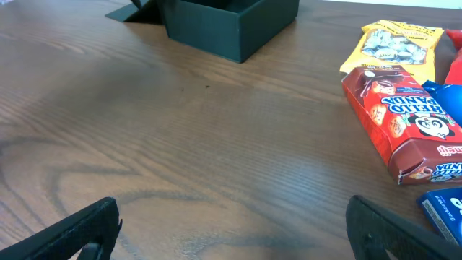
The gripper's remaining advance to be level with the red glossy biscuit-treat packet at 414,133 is 12cm.
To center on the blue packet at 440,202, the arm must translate right.
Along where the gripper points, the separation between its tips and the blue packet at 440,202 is 8cm.
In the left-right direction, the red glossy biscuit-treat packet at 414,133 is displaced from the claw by 17cm right.
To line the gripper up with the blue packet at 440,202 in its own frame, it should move 17cm right and 6cm down.
